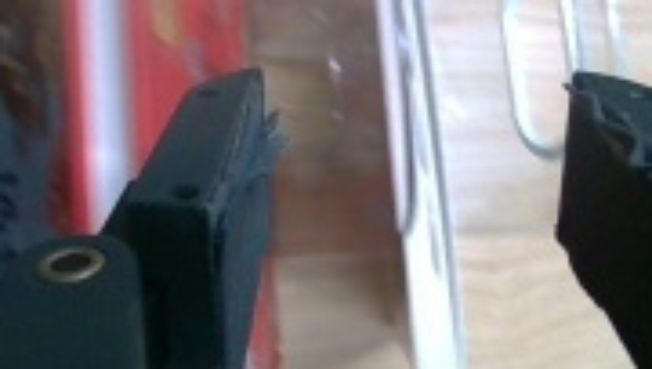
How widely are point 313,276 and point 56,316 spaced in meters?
0.321

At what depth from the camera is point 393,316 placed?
402mm

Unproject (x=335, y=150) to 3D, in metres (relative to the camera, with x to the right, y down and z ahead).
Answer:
(0.004, -0.015, 0.324)

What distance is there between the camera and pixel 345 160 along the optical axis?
1.048ft

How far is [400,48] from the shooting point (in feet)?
0.896

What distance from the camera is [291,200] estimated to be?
0.368 meters

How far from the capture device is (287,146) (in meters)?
0.377

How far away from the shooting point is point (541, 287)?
1.472ft

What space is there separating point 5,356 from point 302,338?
32.4cm

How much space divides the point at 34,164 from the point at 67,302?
0.616 feet

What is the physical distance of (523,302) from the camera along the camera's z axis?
442mm

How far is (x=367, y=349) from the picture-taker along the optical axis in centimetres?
39.4

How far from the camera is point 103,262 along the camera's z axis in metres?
0.072

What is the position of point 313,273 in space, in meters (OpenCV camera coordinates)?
(-0.006, 0.042, 0.384)

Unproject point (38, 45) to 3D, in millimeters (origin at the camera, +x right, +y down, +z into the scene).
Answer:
(-94, -46, 254)
